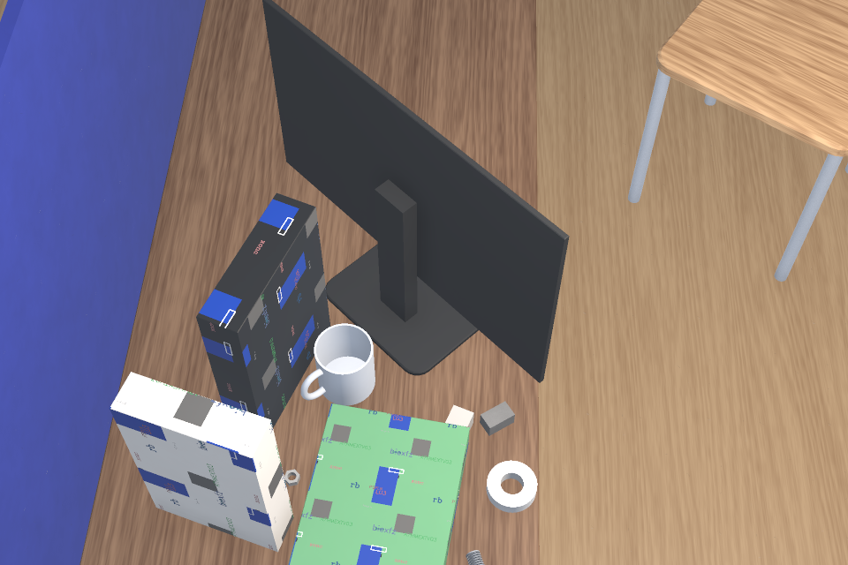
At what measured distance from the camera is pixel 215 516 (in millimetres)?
1529

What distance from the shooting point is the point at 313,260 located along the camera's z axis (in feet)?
5.15

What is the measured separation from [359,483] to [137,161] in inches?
30.25

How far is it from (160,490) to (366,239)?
0.53 m

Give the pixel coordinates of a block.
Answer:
[496, 418]

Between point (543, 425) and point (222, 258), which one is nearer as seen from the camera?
point (222, 258)

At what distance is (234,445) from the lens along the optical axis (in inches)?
52.05

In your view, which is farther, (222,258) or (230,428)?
(222,258)

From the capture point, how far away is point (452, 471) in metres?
1.56

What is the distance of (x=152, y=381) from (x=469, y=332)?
21.12 inches

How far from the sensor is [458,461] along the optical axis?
61.80 inches

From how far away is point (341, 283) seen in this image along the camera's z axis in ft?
5.86

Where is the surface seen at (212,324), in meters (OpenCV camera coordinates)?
(-0.256, 0.051, 1.408)

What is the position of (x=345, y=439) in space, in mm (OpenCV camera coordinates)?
(-107, 214, 1588)

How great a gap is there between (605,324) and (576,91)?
0.69 meters

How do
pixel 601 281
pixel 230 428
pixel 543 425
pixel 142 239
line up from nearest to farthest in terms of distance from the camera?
pixel 230 428 → pixel 142 239 → pixel 543 425 → pixel 601 281

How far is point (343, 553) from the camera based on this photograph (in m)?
1.50

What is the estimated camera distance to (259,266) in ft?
4.76
